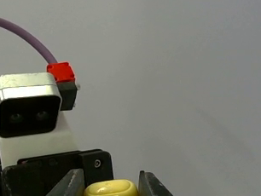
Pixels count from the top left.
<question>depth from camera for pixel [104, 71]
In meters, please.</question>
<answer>approximately 0.58 meters</answer>
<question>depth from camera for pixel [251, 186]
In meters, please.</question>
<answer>approximately 0.60 meters</answer>
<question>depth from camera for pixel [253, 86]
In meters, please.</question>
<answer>approximately 0.56 meters</answer>
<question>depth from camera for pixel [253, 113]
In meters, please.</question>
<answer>approximately 0.57 meters</answer>
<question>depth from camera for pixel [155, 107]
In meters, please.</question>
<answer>approximately 0.59 meters</answer>
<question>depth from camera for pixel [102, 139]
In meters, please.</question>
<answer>approximately 0.61 meters</answer>
